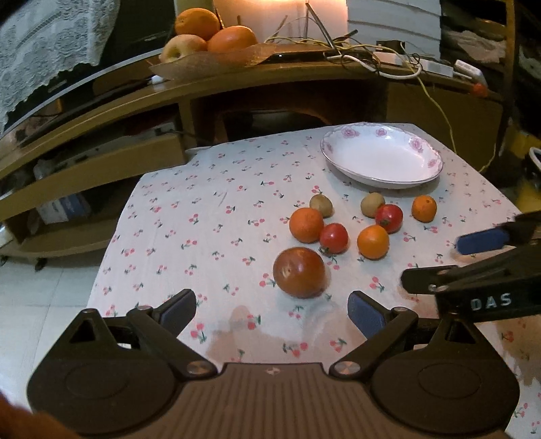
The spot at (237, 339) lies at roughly 185 mm from the camera.
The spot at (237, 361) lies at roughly 172 mm from the camera.
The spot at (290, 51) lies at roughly 447 mm from the camera.
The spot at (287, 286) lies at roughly 193 mm from the camera.
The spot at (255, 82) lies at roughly 368 mm from the camera.
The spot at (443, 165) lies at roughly 337 mm from the camera.
